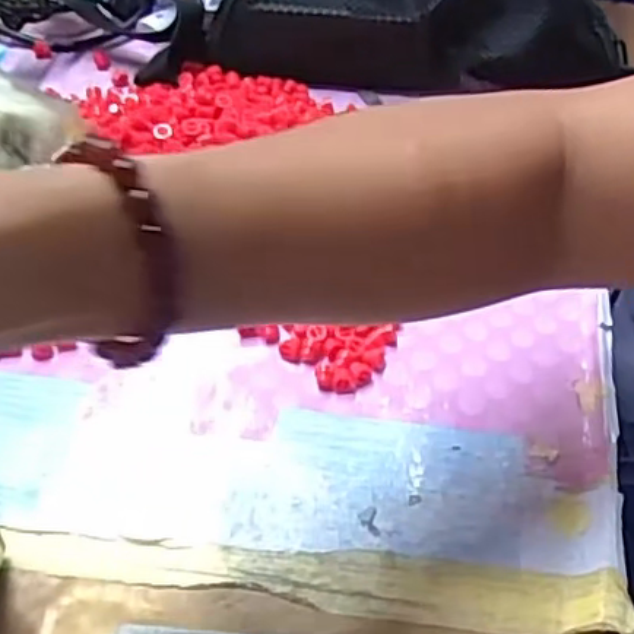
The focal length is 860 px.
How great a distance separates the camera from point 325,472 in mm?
370

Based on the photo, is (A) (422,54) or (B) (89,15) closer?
(A) (422,54)

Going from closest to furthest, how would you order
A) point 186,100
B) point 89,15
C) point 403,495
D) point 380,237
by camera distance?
point 380,237, point 403,495, point 186,100, point 89,15

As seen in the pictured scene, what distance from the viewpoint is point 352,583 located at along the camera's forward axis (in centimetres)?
33.7

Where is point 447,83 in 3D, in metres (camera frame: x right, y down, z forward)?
(0.088, -0.157, 0.563)

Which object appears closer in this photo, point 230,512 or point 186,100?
point 230,512

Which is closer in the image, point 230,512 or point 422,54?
point 230,512

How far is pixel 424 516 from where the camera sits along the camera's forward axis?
35.6cm

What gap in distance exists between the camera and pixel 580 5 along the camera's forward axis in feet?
1.75

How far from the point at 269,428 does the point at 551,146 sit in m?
0.18

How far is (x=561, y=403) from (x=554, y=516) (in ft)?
0.19

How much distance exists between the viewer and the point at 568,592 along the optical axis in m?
0.33

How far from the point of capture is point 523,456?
1.211ft

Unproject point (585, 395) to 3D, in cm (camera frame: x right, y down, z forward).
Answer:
(12.5, 3.7, 39.0)

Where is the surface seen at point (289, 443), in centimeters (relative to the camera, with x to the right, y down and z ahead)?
(-1.0, 5.4, 38.1)

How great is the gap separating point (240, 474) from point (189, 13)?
35.6 centimetres

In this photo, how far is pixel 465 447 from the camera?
37.5cm

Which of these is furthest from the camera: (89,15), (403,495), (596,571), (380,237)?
(89,15)

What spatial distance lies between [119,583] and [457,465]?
13.9cm

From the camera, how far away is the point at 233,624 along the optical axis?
12.92 inches

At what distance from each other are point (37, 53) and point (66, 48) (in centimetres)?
1.9

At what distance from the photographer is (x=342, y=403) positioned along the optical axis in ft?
1.30

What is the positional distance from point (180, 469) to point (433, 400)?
0.11m
